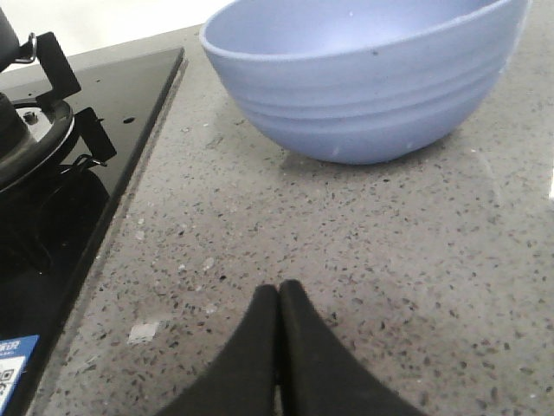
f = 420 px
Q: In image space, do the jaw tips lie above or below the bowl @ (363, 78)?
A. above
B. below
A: B
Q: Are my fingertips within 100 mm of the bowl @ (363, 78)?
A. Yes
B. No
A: A
